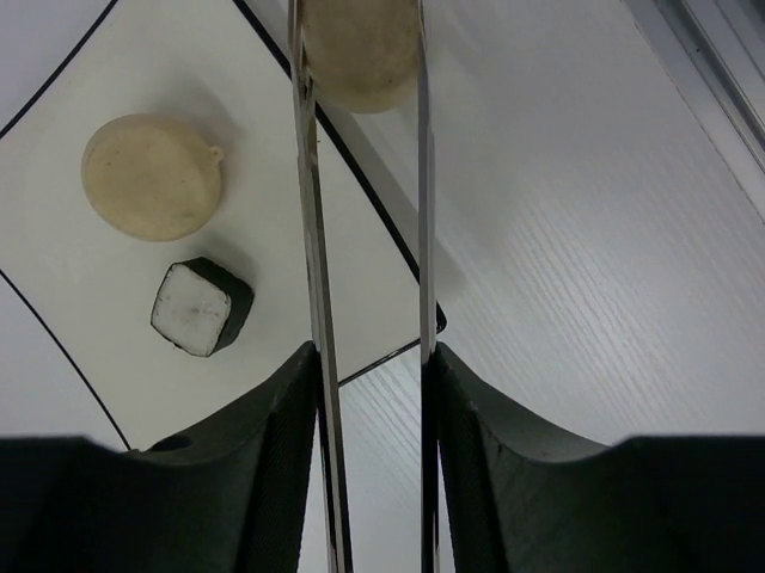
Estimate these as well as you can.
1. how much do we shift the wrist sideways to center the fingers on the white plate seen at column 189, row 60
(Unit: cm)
left: 9
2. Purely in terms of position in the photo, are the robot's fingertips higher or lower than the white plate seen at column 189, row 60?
lower
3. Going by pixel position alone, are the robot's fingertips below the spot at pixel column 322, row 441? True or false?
false
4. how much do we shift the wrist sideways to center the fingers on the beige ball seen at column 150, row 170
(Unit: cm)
left: 10
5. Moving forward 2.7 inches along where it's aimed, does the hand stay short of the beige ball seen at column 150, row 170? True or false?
true
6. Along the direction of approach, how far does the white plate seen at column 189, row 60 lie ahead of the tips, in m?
0.15
